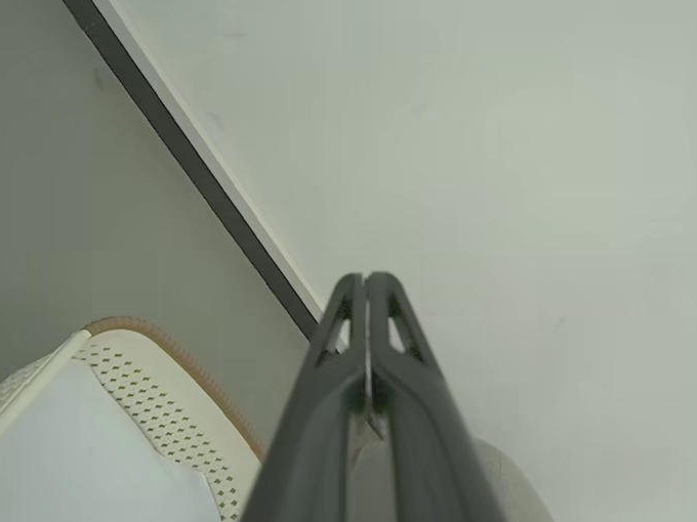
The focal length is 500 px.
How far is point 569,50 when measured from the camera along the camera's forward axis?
59.4 cm

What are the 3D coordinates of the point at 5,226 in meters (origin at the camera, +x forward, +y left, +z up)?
(0.514, 0.356, 0.036)

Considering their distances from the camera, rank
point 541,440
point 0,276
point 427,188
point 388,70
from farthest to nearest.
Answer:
point 541,440, point 427,188, point 388,70, point 0,276

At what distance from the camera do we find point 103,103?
680mm

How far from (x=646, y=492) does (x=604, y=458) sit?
143 mm

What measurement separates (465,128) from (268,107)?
278mm

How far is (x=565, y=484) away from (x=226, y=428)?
84.4cm

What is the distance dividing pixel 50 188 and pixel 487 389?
30.44 inches

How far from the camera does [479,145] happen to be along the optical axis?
680 mm

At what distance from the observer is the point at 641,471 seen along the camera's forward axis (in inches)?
38.63

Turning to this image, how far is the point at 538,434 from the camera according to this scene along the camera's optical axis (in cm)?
97.5

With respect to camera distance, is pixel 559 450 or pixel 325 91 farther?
pixel 559 450

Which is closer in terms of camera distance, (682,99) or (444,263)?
(682,99)

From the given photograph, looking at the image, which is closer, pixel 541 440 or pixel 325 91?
pixel 325 91

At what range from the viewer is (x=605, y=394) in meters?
0.886

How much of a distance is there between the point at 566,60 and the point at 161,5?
0.529 meters

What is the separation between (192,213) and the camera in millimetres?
775

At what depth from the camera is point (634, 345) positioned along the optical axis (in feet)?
2.674

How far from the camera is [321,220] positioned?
795 millimetres

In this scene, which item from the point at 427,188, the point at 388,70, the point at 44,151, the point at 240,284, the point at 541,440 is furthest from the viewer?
the point at 541,440

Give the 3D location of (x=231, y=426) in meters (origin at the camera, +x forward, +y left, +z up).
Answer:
(0.515, 0.120, -0.170)

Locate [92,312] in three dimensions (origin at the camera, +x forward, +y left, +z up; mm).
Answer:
(572, 292, -59)

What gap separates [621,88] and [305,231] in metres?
0.488
